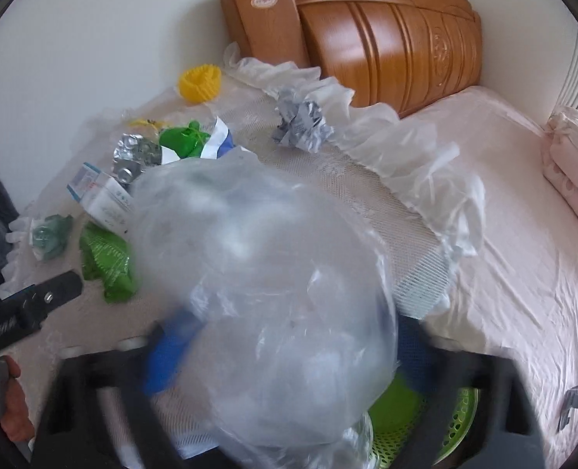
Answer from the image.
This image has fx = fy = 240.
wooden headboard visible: true
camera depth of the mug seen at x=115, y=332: mug not found
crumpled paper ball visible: true
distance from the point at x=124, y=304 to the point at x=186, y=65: 20 in
